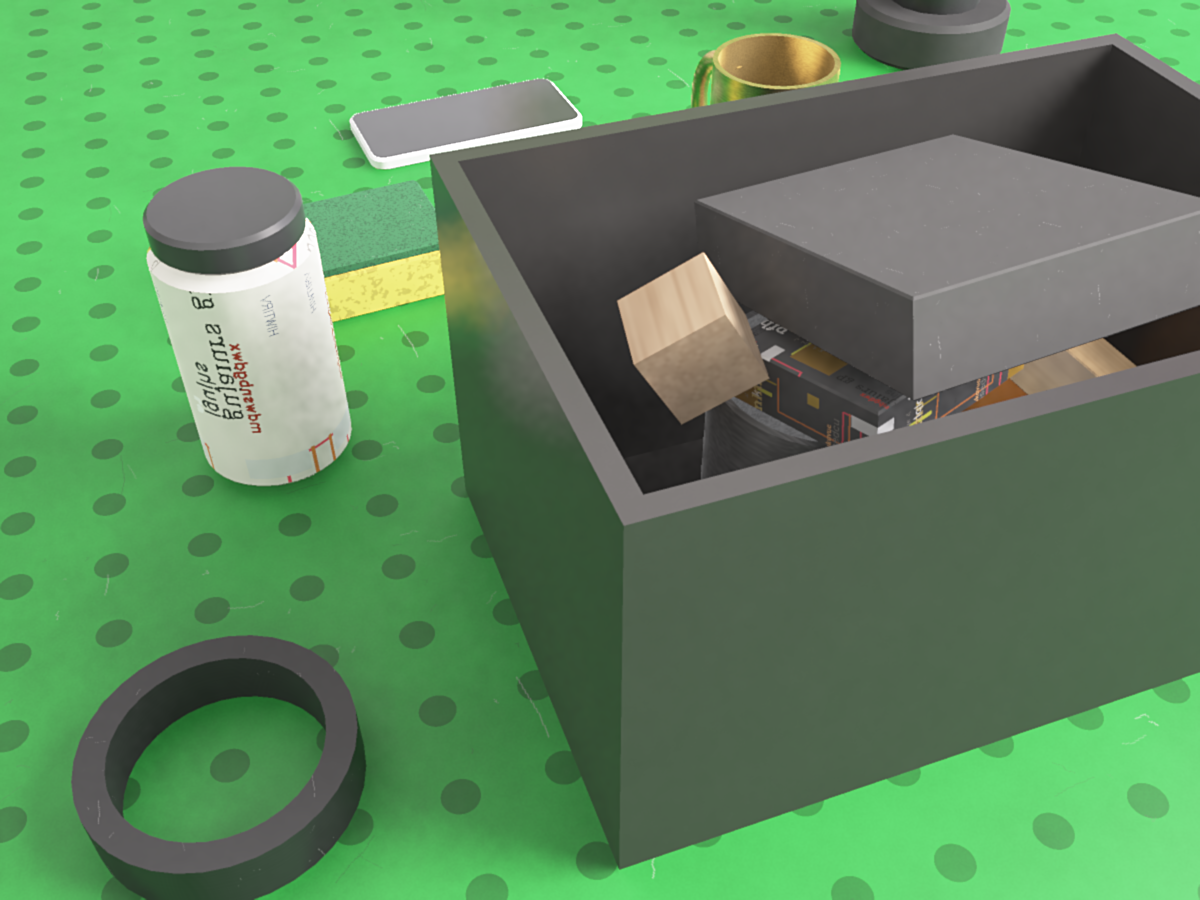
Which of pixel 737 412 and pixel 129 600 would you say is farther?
pixel 129 600

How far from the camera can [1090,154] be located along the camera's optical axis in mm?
539

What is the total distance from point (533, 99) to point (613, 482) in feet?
1.86

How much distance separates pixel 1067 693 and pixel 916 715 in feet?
0.23

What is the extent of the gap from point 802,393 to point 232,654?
0.23m

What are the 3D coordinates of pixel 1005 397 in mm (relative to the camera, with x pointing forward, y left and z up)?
(521, -173, 22)

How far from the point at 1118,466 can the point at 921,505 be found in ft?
0.23

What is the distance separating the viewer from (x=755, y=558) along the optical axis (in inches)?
13.07

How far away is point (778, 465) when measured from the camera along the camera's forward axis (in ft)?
1.05

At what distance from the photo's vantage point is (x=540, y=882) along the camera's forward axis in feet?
1.36

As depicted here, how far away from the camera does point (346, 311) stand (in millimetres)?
650

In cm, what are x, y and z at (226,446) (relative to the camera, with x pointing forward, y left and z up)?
(53.9, 16.5, 0.2)

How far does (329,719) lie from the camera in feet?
1.43

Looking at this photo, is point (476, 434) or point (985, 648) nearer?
point (985, 648)

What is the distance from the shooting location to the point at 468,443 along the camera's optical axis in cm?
51.7

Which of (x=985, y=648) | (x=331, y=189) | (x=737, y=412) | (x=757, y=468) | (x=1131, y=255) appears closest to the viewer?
(x=757, y=468)

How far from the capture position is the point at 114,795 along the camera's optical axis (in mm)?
428
